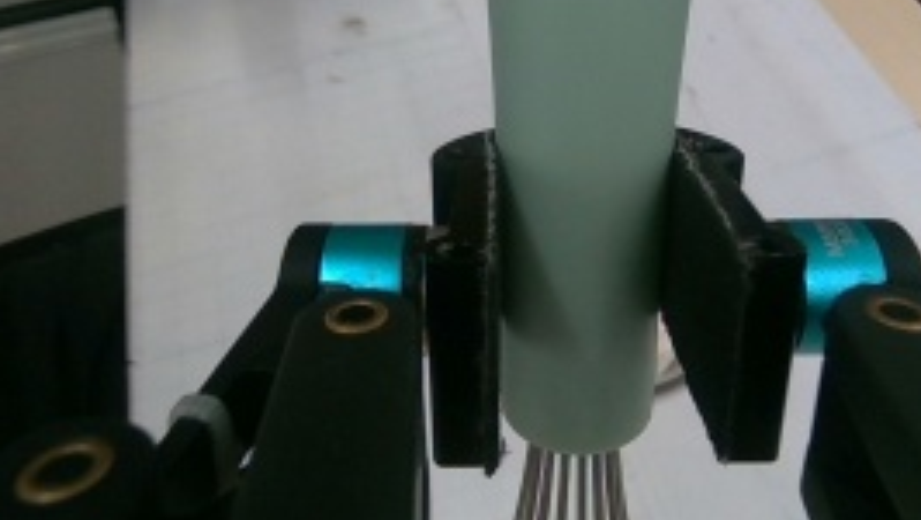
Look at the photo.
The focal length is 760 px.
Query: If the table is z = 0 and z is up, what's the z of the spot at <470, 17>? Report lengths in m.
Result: 0.000m
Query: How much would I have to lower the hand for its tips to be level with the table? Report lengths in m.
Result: 0.288m
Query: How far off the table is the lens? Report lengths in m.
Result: 0.383m
